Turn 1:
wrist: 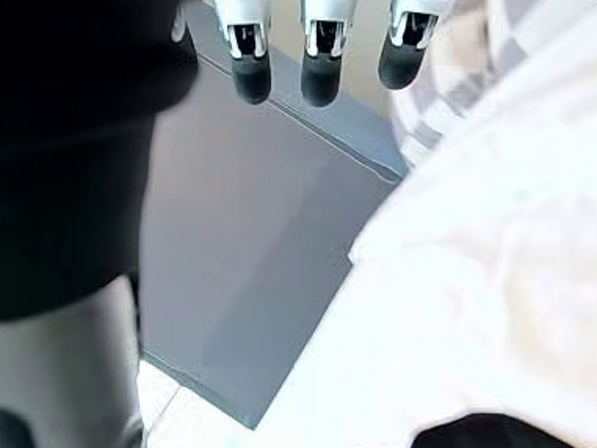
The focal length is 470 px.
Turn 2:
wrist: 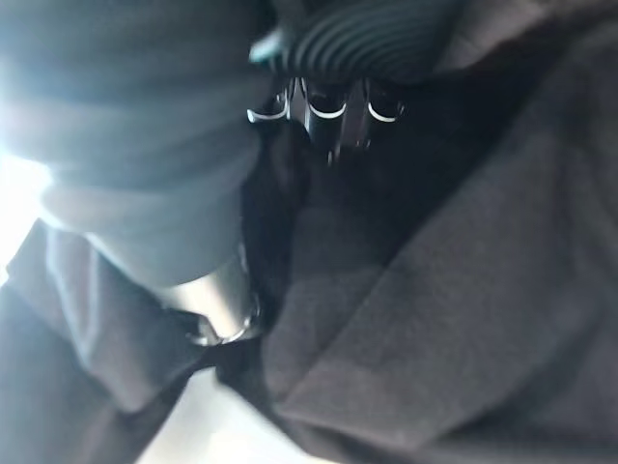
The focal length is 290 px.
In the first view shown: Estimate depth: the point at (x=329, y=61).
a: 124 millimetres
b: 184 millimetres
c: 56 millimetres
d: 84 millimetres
b: 184 millimetres
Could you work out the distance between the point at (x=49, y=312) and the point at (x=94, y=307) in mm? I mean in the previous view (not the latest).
6 millimetres
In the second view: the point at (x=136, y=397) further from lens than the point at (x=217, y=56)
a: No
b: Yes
b: Yes
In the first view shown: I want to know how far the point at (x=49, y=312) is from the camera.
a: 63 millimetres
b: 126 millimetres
a: 63 millimetres
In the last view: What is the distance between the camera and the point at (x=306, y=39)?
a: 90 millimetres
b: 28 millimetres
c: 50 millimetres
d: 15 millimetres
a: 90 millimetres
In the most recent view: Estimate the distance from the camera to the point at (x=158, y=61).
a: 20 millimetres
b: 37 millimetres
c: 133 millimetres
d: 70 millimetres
b: 37 millimetres
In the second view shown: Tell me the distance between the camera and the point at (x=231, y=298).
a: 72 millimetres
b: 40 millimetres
a: 72 millimetres
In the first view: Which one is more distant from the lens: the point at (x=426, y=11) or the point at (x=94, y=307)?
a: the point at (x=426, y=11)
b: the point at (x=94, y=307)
a: the point at (x=426, y=11)
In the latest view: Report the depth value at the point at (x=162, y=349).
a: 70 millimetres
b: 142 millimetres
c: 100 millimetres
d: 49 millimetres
a: 70 millimetres
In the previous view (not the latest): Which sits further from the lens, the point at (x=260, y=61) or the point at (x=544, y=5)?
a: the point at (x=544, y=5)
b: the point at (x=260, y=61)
a: the point at (x=544, y=5)
